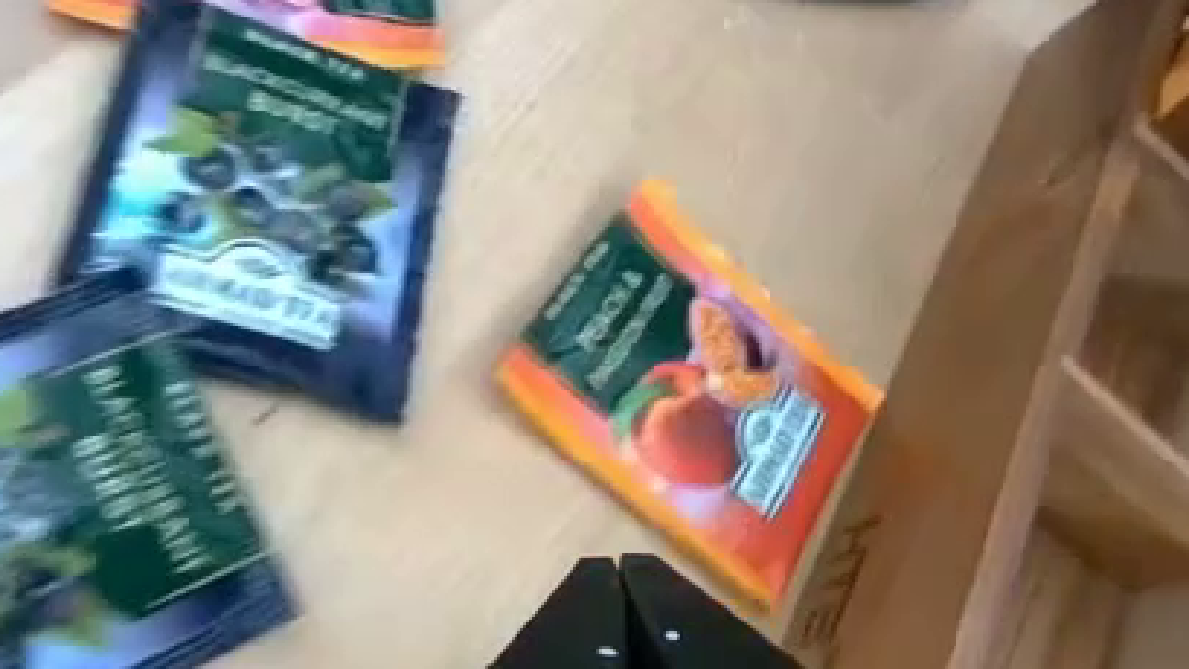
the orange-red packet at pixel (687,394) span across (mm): 75
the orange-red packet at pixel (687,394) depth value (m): 0.201
